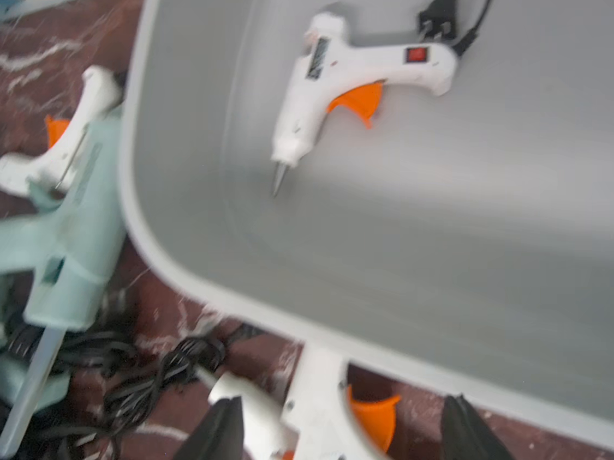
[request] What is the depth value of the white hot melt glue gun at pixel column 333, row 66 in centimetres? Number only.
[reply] 24.3
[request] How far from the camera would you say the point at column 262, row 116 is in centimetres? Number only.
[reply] 27.7
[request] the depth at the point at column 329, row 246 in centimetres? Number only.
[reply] 25.1
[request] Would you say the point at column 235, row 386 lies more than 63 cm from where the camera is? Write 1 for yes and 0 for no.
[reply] 0
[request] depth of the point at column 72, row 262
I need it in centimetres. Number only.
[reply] 25.3
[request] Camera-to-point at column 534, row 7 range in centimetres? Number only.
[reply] 22.6
